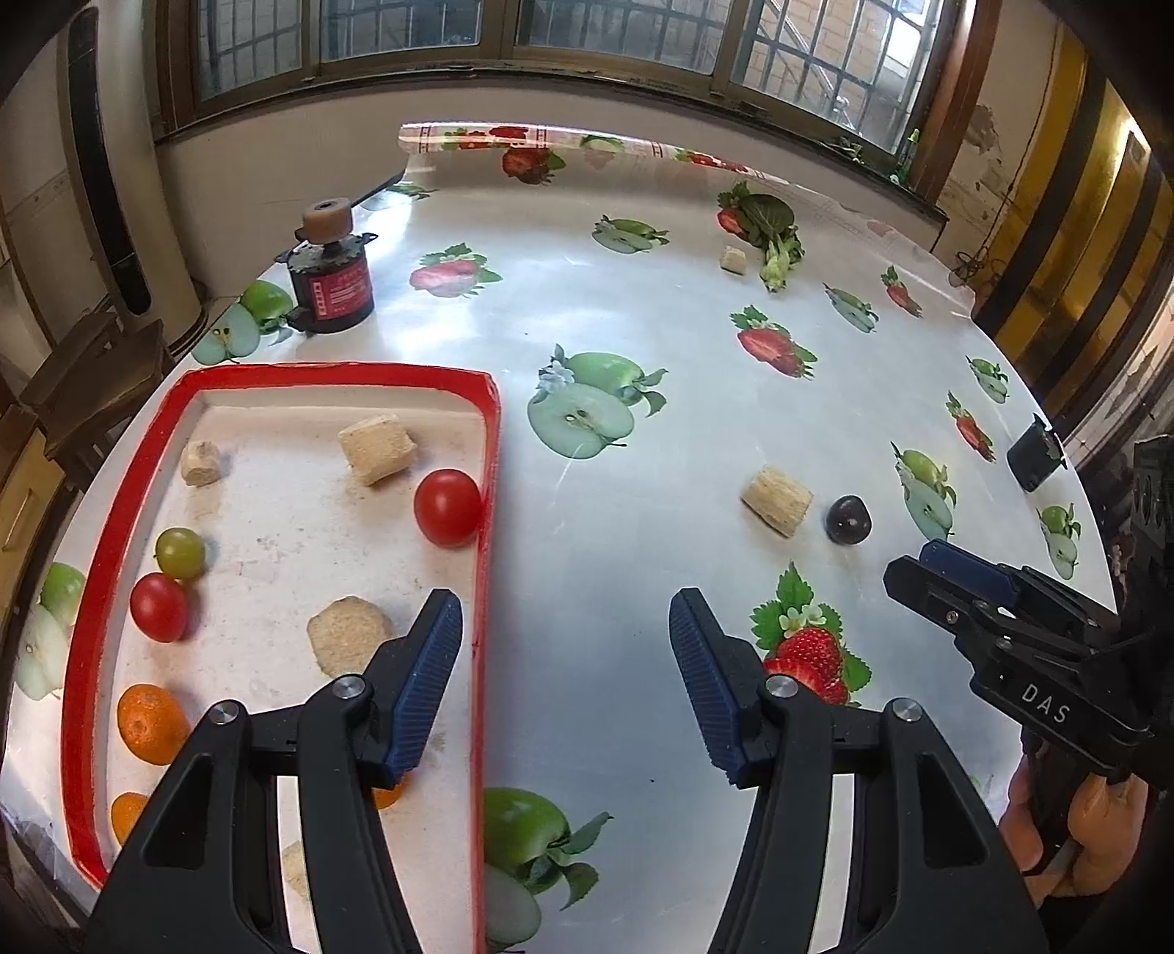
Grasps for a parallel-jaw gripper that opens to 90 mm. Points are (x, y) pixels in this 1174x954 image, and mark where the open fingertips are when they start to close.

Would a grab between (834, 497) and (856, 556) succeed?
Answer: Yes

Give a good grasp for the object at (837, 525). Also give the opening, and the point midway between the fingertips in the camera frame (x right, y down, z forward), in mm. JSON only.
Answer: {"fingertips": [[817, 495], [865, 561]], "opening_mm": 50, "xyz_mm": [162, 27, 229]}

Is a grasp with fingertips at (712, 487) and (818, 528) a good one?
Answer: Yes

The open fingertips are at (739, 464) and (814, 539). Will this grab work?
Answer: Yes

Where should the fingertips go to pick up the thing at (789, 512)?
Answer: [[723, 465], [818, 551]]

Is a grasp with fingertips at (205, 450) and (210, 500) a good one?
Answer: Yes

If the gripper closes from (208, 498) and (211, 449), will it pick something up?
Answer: Yes

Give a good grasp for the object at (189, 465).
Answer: [[163, 487], [256, 462]]

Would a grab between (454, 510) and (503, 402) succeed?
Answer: No

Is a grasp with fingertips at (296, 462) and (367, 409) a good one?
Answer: No

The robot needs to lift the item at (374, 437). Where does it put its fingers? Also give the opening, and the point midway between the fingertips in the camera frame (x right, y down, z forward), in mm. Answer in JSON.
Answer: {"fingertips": [[339, 488], [420, 436]], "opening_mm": 50, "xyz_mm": [-92, -10, 212]}

